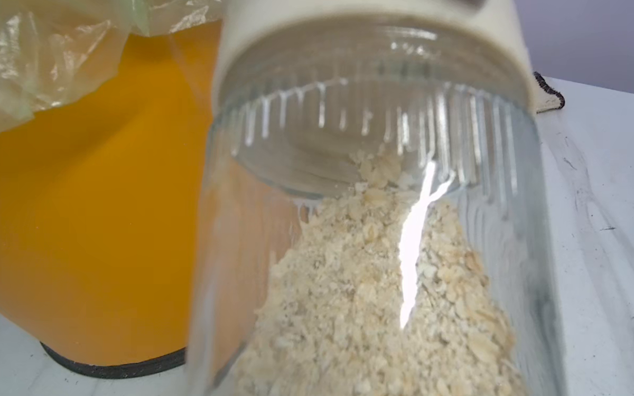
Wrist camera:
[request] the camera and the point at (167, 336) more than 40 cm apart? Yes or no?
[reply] no
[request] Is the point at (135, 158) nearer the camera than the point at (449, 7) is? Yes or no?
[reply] no
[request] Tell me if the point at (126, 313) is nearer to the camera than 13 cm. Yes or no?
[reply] no
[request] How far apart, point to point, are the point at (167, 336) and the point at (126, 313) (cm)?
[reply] About 3.4 cm.
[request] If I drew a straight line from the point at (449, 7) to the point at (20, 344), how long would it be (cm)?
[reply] It comes to 38.5 cm.
